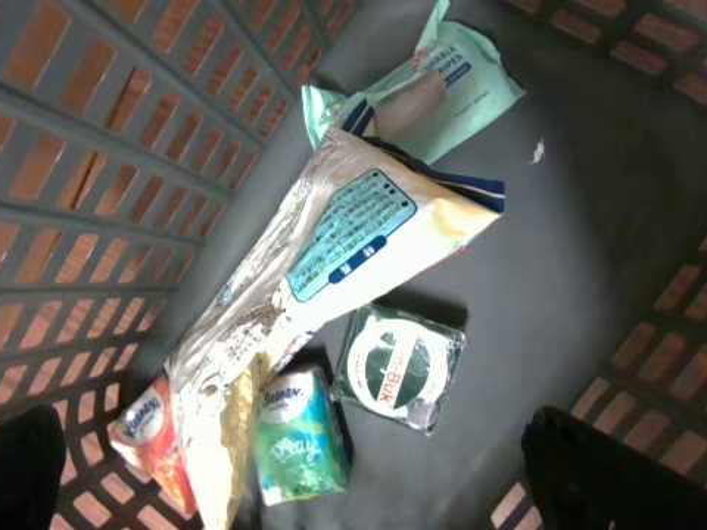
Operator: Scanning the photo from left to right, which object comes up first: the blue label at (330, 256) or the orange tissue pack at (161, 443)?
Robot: the orange tissue pack
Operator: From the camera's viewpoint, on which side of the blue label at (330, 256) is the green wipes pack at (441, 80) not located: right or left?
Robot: left
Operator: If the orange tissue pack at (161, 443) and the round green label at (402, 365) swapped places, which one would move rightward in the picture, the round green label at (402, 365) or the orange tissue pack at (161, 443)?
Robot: the orange tissue pack
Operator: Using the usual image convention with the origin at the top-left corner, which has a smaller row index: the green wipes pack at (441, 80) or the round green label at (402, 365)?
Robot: the green wipes pack
